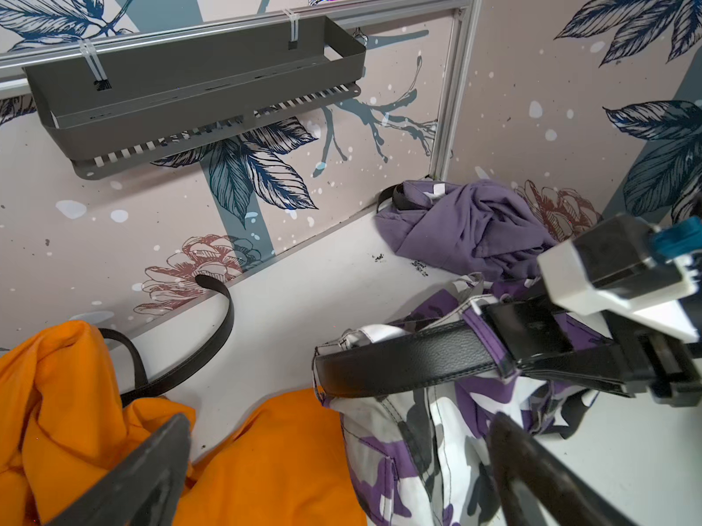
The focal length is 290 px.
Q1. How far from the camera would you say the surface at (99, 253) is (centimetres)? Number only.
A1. 48.9

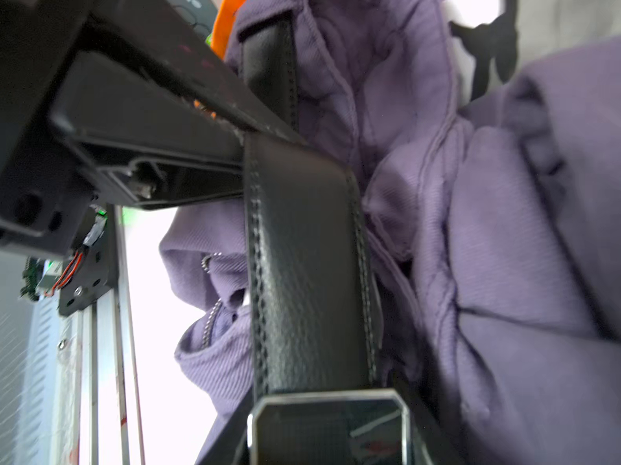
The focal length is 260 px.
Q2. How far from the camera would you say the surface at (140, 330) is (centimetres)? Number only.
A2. 27.7

